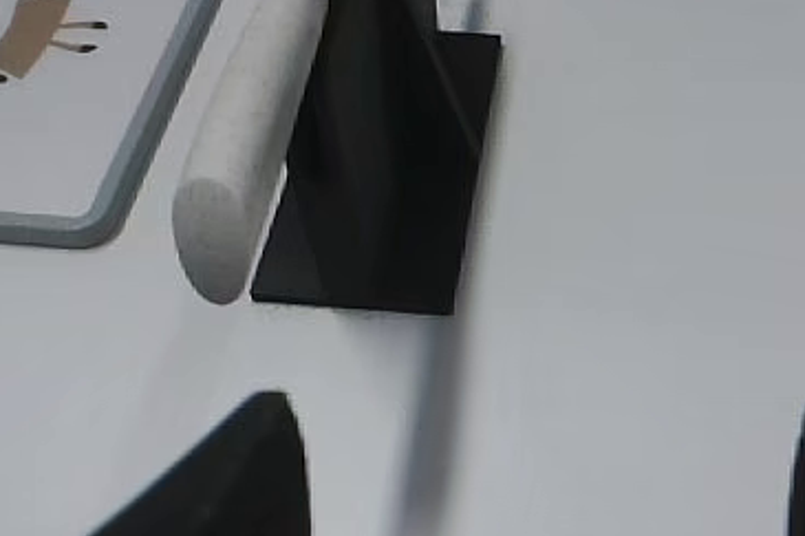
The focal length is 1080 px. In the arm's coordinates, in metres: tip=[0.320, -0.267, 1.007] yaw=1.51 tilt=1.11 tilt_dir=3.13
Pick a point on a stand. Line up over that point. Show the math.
Stand: at (389, 91)
Where the gripper would land: below the picture
Gap right in the picture ≈ -0.072 m
Gap up in the picture ≈ 0.244 m
Picture right, in the arm's axes = (cos(yaw), sin(yaw)) = (cos(1.51), sin(1.51)) = (0.061, 0.998)
Picture up, in the arm's axes = (-sin(yaw), cos(yaw)) = (-0.998, 0.061)
Move = gap right * picture right + gap up * picture up = -0.072 * (0.061, 0.998) + 0.244 * (-0.998, 0.061) = (-0.248, -0.057) m
New position = tip + move = (0.320, -0.267) + (-0.248, -0.057) = (0.072, -0.324) m
Length of the move = sqrt((-0.248)^2 + (-0.057)^2) = 0.254 m
Lined up before the move (within 0.02 m)? 0.254 >= 0.02, so no
